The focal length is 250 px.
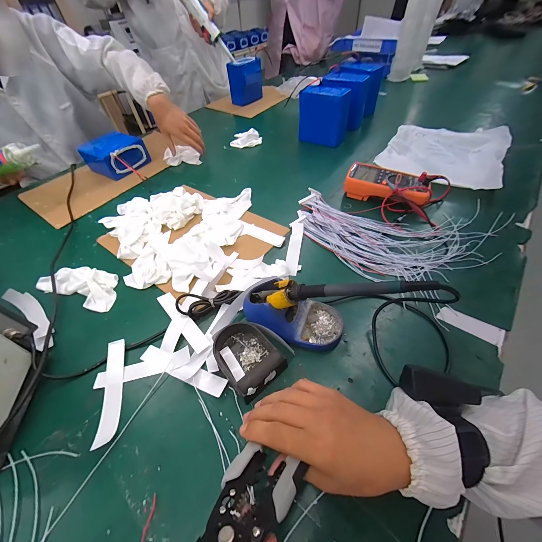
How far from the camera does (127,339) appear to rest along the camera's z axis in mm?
412

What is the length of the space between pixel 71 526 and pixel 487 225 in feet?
2.51

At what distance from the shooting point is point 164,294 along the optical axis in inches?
17.96

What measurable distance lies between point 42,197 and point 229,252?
619mm

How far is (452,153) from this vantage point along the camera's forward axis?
66.4cm

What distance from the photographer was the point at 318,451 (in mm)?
216

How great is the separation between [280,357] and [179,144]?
2.611 ft

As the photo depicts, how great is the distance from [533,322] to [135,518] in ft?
5.15

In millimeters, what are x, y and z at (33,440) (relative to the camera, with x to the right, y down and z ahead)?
(-309, 221, 323)

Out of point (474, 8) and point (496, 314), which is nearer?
point (496, 314)

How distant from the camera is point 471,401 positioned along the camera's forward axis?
25.7 centimetres

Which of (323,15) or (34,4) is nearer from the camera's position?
(323,15)

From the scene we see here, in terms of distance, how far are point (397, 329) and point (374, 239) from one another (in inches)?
7.41

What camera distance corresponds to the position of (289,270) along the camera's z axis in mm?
472

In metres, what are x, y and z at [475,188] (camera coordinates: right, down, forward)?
(0.449, -0.180, 0.544)

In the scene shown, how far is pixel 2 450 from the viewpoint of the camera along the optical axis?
31.5 centimetres

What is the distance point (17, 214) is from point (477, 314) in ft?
3.51

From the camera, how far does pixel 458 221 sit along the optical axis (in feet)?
1.65

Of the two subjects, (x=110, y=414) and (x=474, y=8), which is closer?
(x=110, y=414)

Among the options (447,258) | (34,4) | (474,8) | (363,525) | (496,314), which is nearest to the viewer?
(363,525)

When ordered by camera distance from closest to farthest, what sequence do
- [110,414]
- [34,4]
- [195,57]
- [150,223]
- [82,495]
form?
1. [82,495]
2. [110,414]
3. [150,223]
4. [195,57]
5. [34,4]

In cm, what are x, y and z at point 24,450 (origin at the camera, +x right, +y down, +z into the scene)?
(-31.4, 22.9, 31.6)

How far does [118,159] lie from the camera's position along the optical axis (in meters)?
0.70
